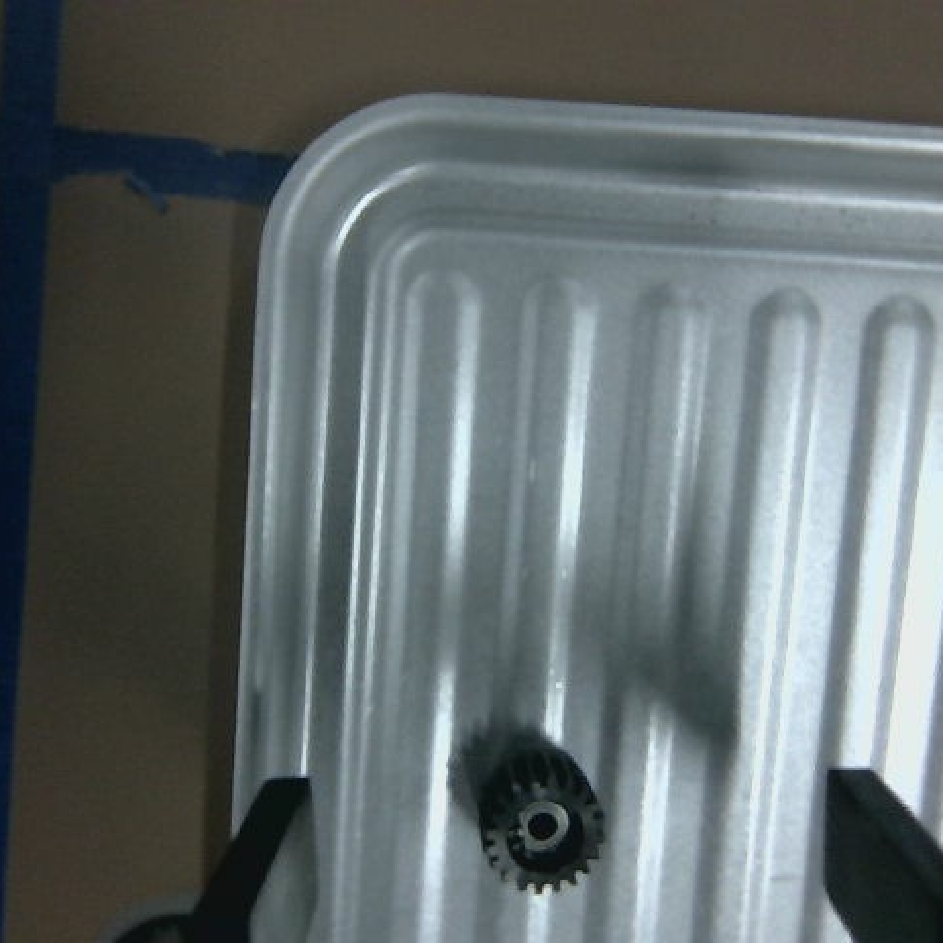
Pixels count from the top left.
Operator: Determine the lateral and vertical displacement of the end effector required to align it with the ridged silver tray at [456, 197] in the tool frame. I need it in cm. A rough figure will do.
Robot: To line the gripper up with the ridged silver tray at [456, 197], it should move 2 centimeters left and 10 centimeters up.
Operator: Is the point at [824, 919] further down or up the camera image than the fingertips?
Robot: In the camera image, the point at [824, 919] appears further down.
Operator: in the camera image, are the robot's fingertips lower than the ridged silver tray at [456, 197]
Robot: Yep.
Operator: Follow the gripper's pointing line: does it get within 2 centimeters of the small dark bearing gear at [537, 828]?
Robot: Yep.
